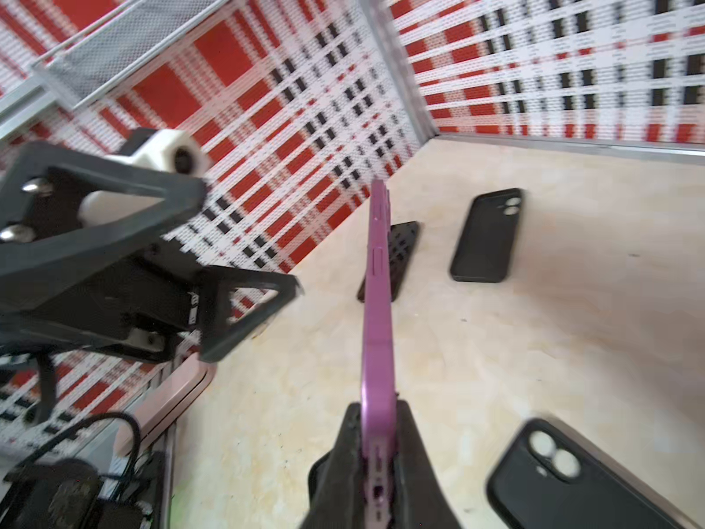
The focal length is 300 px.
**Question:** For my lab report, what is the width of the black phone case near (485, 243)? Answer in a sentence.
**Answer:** The span of the black phone case near (485, 243) from edge to edge is 0.073 meters.

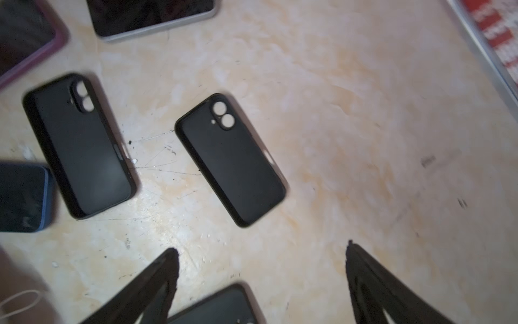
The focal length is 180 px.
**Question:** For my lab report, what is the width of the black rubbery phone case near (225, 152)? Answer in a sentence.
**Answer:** The span of the black rubbery phone case near (225, 152) from edge to edge is 0.075 meters.

